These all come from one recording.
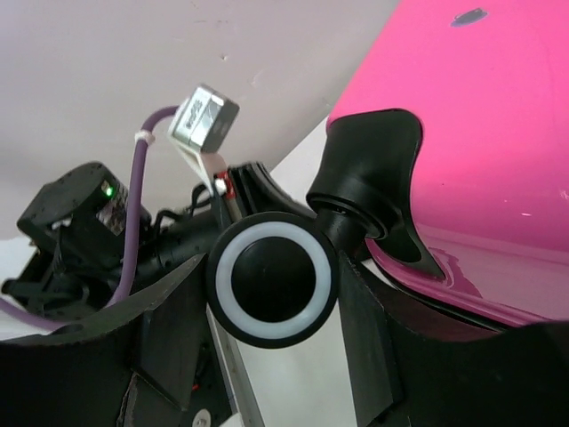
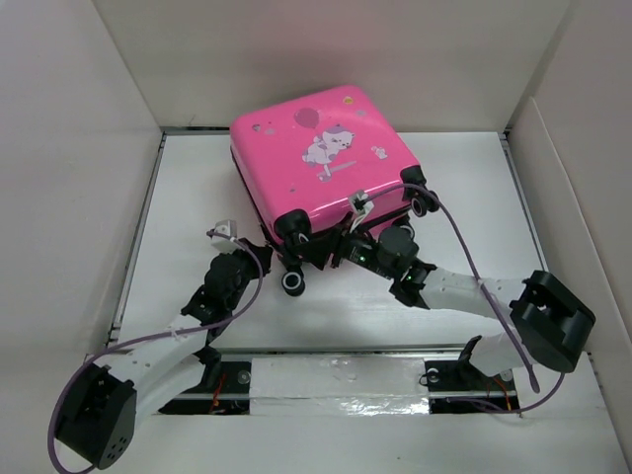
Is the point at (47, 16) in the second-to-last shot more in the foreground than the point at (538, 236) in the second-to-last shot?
No.
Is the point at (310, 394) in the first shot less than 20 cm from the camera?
No.
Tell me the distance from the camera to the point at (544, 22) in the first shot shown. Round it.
15 cm.
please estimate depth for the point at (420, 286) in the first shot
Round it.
19 cm.
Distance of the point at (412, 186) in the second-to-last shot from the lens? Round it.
15 cm.
